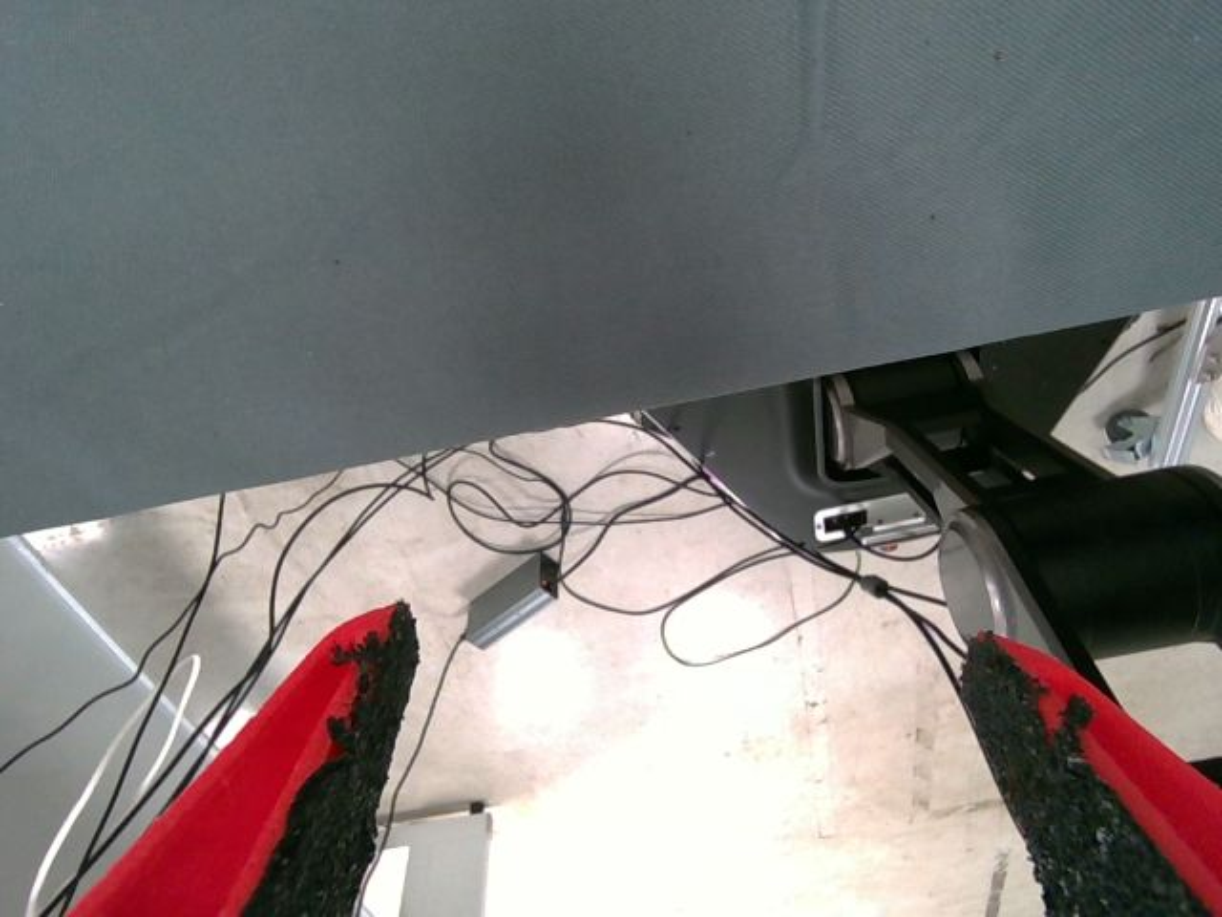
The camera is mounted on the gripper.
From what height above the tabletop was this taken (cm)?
19.2 centimeters
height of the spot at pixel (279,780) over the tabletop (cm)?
15.4 centimeters
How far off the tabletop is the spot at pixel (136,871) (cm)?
16.2 centimeters
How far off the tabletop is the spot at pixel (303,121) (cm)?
0.0 centimeters
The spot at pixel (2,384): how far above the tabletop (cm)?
0.0 centimeters
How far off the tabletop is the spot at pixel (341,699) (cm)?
14.4 centimeters
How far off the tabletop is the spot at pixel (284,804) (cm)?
15.6 centimeters
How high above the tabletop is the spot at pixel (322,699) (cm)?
14.4 centimeters
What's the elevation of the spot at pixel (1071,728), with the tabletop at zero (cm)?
15.2 centimeters
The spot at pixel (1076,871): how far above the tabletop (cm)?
16.0 centimeters
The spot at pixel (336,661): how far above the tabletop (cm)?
13.9 centimeters
